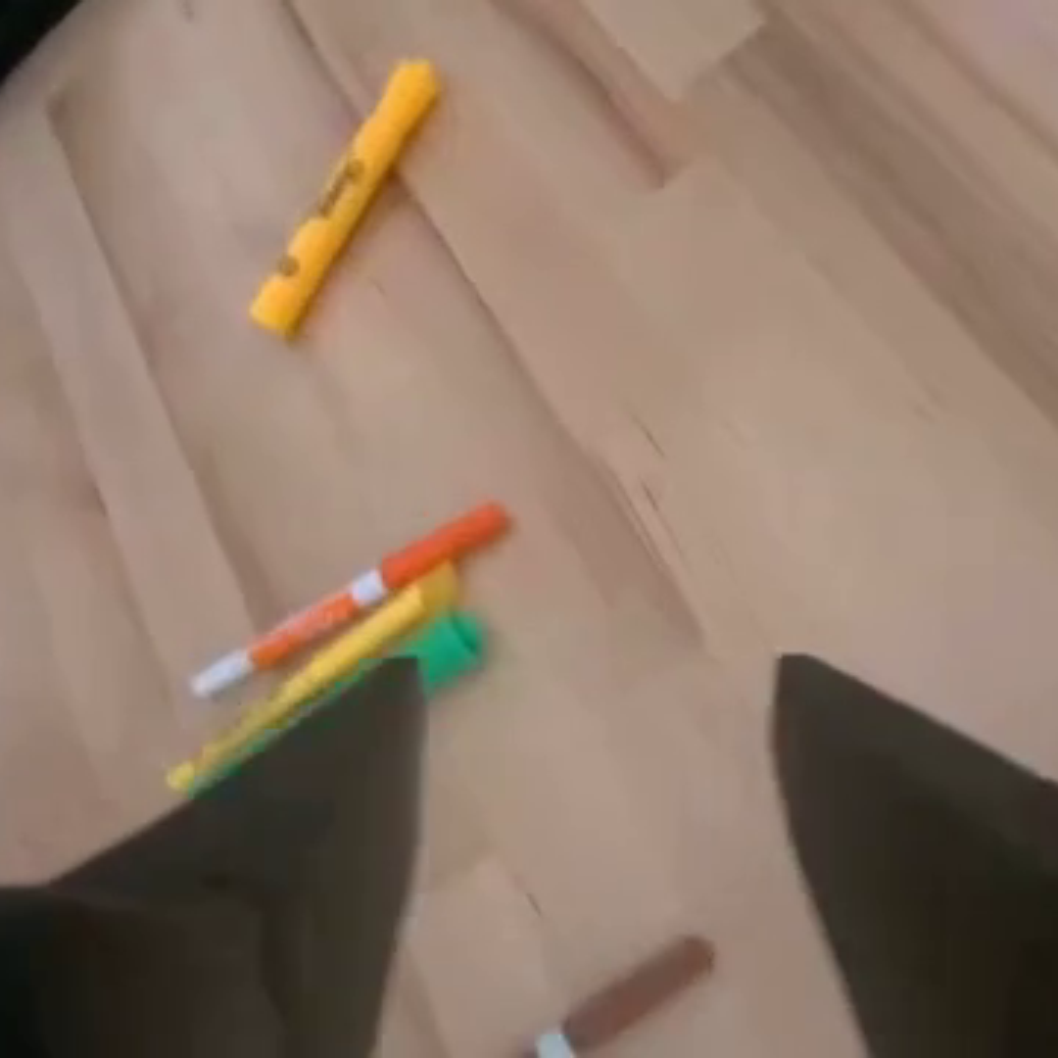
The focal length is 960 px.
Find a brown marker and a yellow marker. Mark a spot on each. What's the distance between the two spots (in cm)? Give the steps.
Brown marker: at (612, 1012), depth ≈ 26.3 cm
Yellow marker: at (292, 283), depth ≈ 36.8 cm
Offset in the image plane ≈ 25.5 cm
Depth offset = 36.8 - 26.3 = 10.5 cm
Straight-line distance = sqrt(offset in the image plane^2 + depth offset^2) = sqrt(25.5^2 + 10.5^2) = 27.6 cm
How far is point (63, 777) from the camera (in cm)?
38.0
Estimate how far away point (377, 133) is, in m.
0.367
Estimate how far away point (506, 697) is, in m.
0.306
